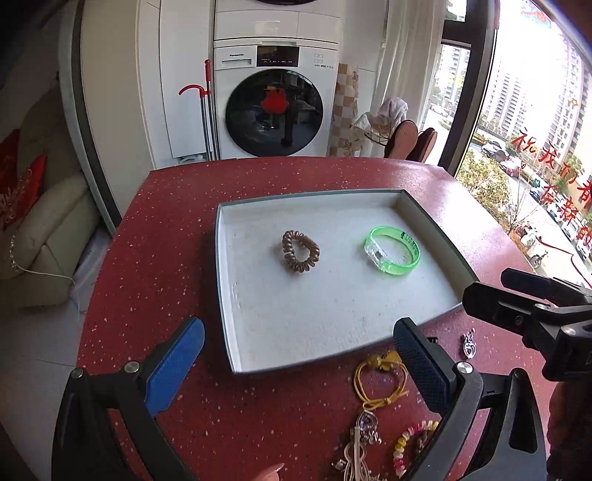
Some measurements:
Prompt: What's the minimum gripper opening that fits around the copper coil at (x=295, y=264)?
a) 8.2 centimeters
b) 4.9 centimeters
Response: b

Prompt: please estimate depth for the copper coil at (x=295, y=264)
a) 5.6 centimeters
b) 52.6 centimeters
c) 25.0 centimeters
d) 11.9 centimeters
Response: c

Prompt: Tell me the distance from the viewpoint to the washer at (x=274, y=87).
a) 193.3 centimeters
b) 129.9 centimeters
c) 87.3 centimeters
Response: c

